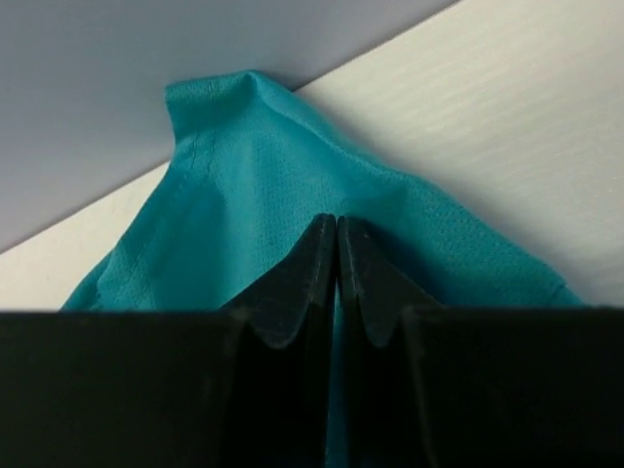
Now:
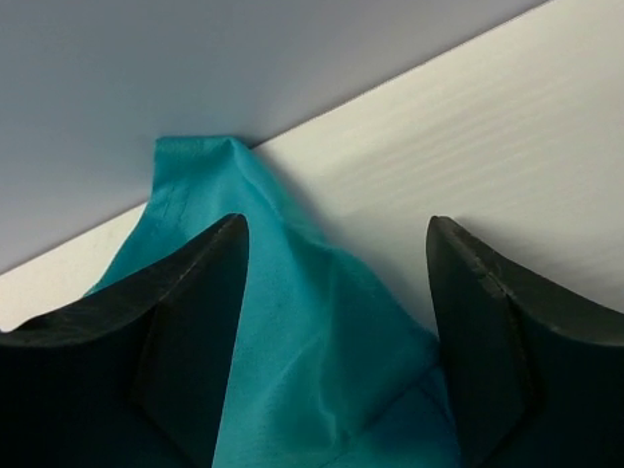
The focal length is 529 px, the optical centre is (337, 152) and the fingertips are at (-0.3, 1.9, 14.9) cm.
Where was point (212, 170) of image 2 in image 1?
[237, 112]
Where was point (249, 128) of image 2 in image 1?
[282, 67]
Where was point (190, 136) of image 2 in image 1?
[204, 77]
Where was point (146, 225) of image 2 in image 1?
[173, 179]
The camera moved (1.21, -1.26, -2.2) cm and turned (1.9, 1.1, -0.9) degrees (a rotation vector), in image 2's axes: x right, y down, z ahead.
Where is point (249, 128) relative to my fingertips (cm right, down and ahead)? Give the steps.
In image 1: (282, 67)
Lens distortion: small
Without the rotation = (282, 67) rotated by (-1.9, -1.1, 0.9) degrees = (273, 84)
Disparity in y = 84 - 128 = -44 px
Pixels from centre = 84 - 152 = -68 px
Depth = (focal length · move down - pixels from centre · move ahead) / disparity = (529 · (-1.26) - (-68) · (-2.2)) / (-44) = (-666.54 - 149.6) / (-44) = -816.14 / (-44) = 18.5 cm
Right of the camera = (x - centre x) · depth / focal length = (249 - 337) · 18.5 / 529 = -3.1 cm
Down from the camera = (y - centre y) · depth / focal length = (128 - 152) · 18.5 / 529 = -0.8 cm
From the fingertips = (right, down, depth) - fingertips = (-3.1, -0.8, 18.5) - (-0.3, 1.9, 14.9) = (-2.8, -2.7, 3.6) cm
If I closed now, would that point be between the fingertips? no
